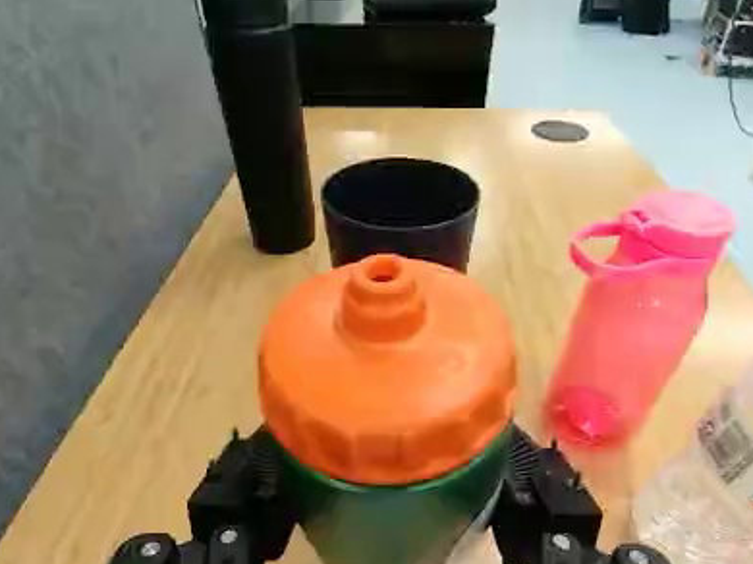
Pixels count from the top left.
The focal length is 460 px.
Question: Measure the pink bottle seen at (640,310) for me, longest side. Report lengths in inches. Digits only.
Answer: 6.7

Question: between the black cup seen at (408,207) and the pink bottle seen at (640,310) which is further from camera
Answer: black cup

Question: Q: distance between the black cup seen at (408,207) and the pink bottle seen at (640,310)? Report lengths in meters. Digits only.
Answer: 0.151

